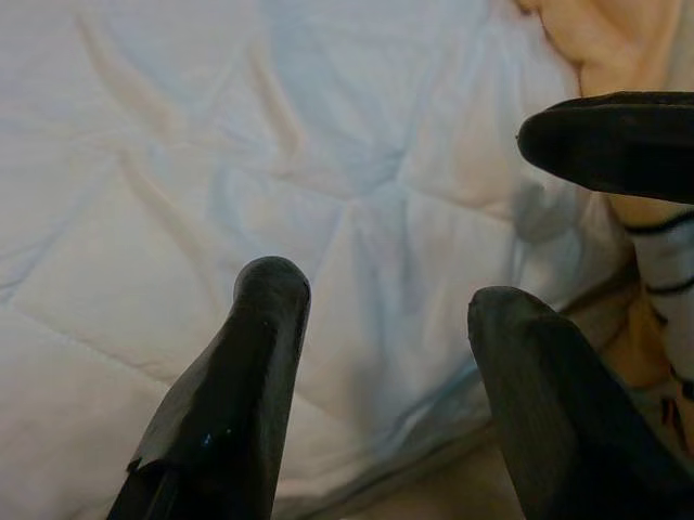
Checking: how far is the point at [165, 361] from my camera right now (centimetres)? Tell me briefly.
Roughly 18.6 cm from the viewpoint.
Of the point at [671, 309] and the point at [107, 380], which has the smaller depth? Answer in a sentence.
It's the point at [107, 380].
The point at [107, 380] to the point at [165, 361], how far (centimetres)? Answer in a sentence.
It comes to 2.4 cm.
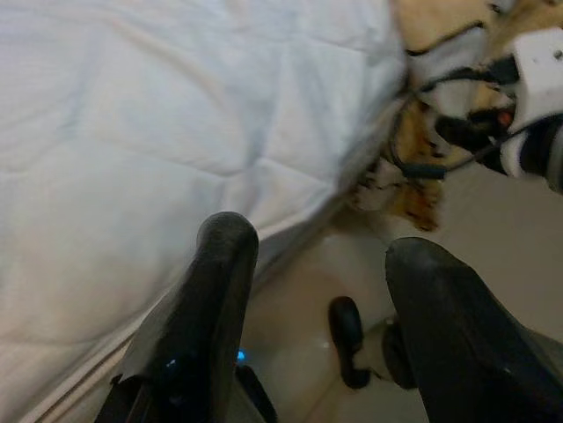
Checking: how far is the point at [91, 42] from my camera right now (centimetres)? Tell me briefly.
Roughly 21.3 cm from the viewpoint.
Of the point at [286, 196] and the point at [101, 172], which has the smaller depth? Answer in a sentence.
It's the point at [101, 172].
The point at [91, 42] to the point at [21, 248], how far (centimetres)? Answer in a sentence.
It comes to 12.5 cm.
